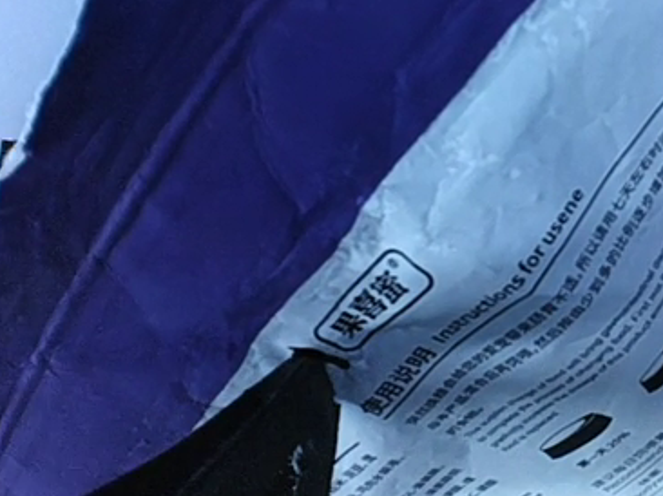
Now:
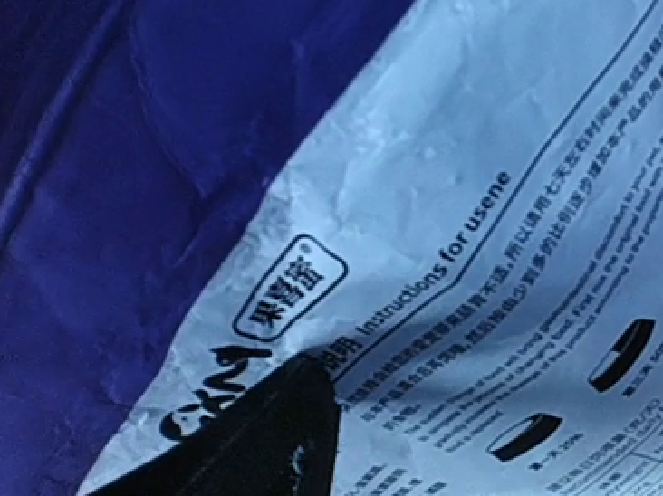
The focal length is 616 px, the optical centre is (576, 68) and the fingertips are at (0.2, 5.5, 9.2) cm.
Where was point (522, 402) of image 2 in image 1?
[578, 403]
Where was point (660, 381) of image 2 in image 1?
out of view
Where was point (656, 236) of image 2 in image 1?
out of view
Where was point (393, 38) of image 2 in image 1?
[484, 68]
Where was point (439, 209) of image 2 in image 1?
[520, 224]
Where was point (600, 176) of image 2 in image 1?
[660, 192]
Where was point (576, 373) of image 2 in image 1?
[630, 375]
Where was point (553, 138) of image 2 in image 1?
[621, 158]
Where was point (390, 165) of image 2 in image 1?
[479, 185]
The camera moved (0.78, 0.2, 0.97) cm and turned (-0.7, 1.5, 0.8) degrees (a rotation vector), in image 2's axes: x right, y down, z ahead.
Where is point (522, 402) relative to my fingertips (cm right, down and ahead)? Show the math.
Same point in image 1: (578, 403)
Lens distortion: too large to triangulate
Depth ≈ 10.3 cm
Right of the camera ≈ -1.0 cm
Down from the camera ≈ 6.2 cm
Offset = (right, down, depth) − fingertips = (-1.0, 6.2, 10.3) − (0.2, 5.5, 9.2) = (-1.2, 0.7, 1.1) cm
If I closed now, would that point be between the fingertips? maybe
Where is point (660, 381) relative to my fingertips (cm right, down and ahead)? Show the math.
Same point in image 1: out of view, so can't triangulate
Depth ≈ 12.0 cm
Right of the camera ≈ 1.8 cm
Down from the camera ≈ 6.7 cm
Offset = (right, down, depth) − fingertips = (1.8, 6.7, 12.0) − (0.2, 5.5, 9.2) = (1.6, 1.2, 2.8) cm
If I closed now, would that point be between the fingertips? no
